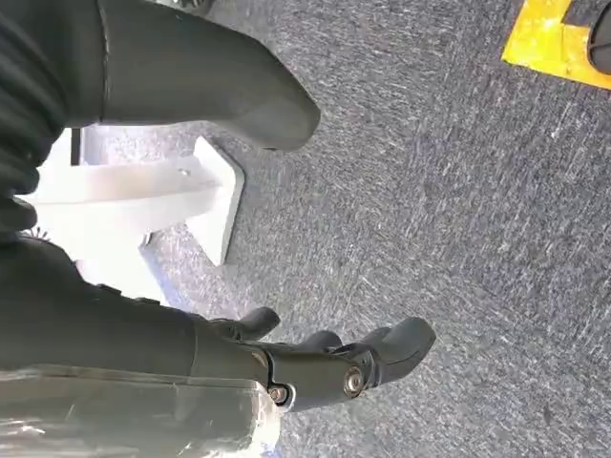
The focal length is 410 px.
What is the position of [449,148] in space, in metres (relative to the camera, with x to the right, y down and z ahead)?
(0.232, -0.130, 0.659)

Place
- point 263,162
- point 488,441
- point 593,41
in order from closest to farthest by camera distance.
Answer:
point 593,41 → point 488,441 → point 263,162

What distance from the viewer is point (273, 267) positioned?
41.93 inches

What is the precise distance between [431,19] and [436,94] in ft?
0.406

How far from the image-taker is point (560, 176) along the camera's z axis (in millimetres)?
531

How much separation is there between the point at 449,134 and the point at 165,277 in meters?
1.301

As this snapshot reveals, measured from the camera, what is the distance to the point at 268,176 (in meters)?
1.061

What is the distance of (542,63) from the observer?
54.1cm

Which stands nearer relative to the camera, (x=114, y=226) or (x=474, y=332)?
(x=474, y=332)

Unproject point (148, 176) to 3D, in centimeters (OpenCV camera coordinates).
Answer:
(-43.3, -14.4, 116.0)

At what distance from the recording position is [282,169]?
1011 mm

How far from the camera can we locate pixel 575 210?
20.47 inches

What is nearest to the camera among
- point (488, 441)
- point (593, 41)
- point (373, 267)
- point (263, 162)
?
point (593, 41)

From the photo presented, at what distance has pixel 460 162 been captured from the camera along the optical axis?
64.4cm

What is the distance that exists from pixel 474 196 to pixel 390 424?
18.39 inches

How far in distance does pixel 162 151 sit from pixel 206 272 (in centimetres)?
53.0

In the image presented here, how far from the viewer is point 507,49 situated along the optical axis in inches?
22.68

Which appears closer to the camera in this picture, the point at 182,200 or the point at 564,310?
the point at 564,310

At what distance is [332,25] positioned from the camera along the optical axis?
0.848m

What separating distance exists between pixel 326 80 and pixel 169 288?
1092 millimetres

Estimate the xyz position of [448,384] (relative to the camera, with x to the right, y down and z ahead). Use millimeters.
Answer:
(241, 261, 682)

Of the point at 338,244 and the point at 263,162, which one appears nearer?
the point at 338,244

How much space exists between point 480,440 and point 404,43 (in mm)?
674
